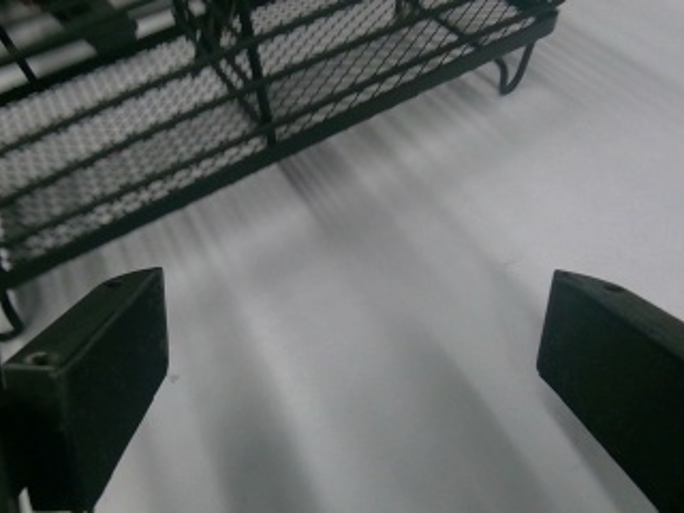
1. please estimate depth for pixel (381, 255)
[mm]
roughly 145 mm
2. In this picture, how far from the camera is pixel (20, 263) in mm?
roughly 111 mm
3. Depth estimate for pixel (505, 338), please. [mm]
roughly 129 mm
4. What's the range from the camera to pixel (349, 430) in mm?
roughly 117 mm
5. Estimate the distance between the camera and pixel (35, 283). [mm]
roughly 147 mm
6. Can you tell how far pixel (522, 140) is from the camera in mm?
roughly 168 mm
